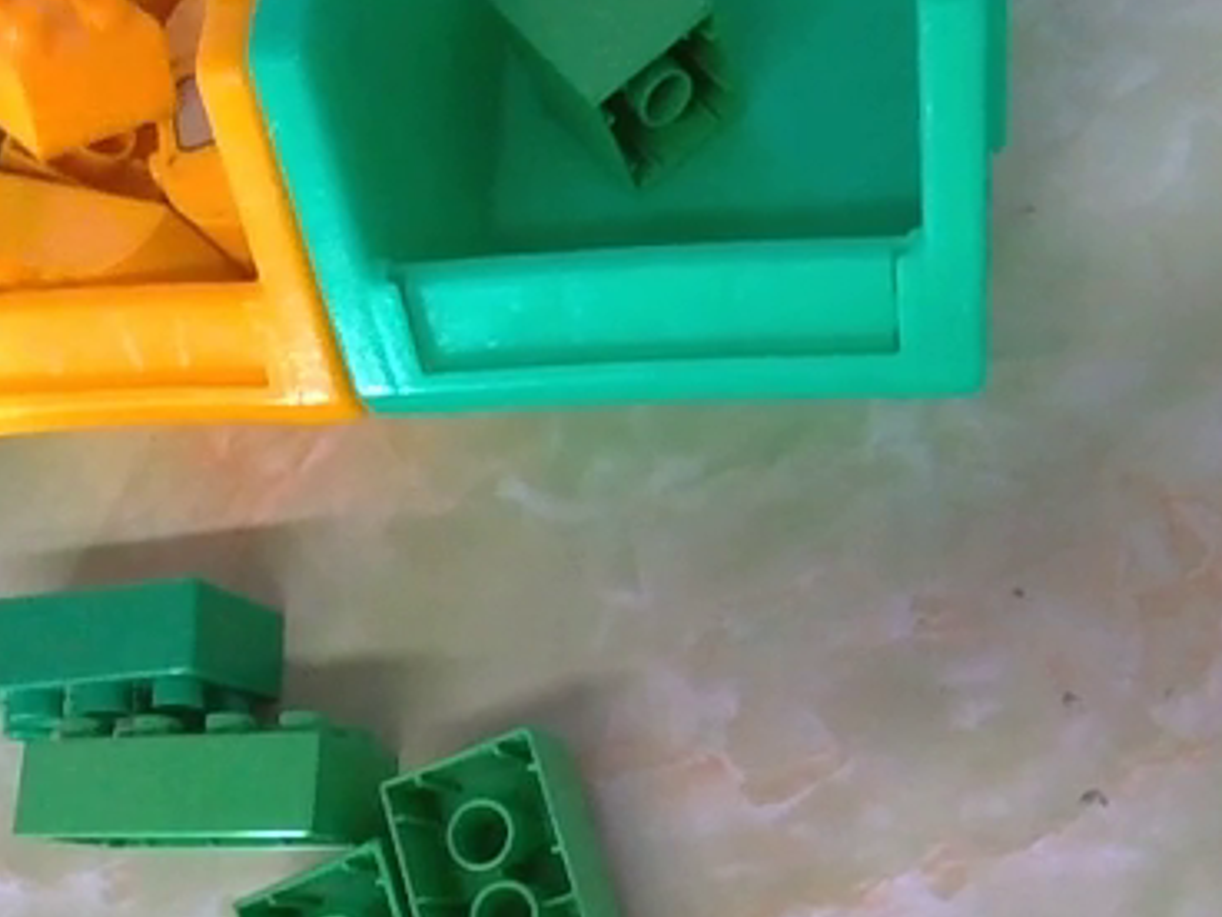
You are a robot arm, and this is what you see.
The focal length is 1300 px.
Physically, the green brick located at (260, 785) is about 3 inches in length.
